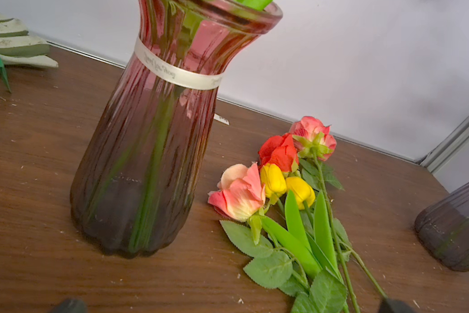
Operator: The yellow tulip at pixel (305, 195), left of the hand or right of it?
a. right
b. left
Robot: a.
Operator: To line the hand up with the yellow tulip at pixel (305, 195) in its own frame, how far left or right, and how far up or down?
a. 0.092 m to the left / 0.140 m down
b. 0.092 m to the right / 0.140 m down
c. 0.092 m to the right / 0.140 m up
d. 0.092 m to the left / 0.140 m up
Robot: b.
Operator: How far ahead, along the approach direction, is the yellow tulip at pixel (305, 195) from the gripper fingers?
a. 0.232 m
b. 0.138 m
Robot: a.
